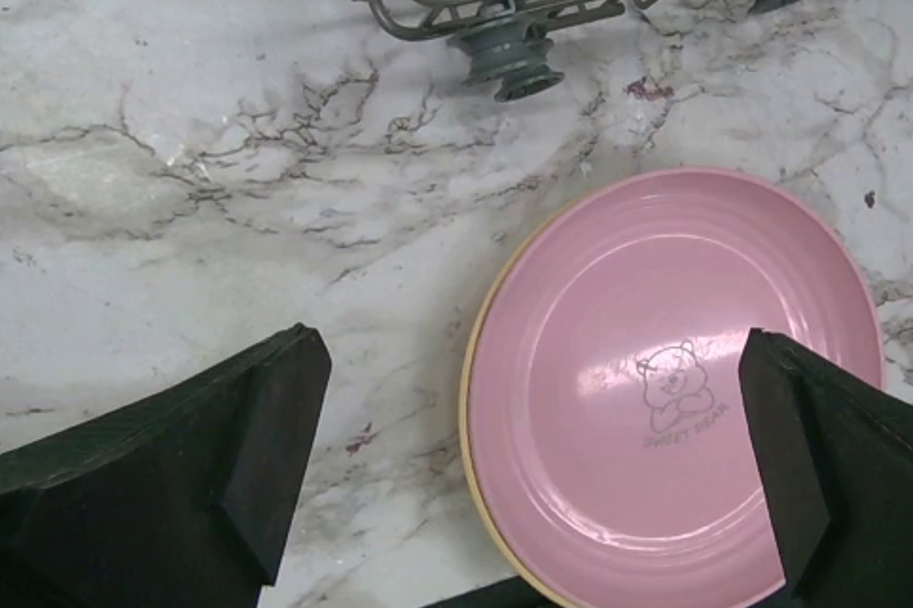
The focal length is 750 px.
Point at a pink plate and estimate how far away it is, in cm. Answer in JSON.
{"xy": [616, 483], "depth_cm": 33.3}
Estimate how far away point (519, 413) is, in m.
0.316
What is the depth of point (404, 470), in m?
0.310
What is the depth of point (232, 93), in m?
0.286
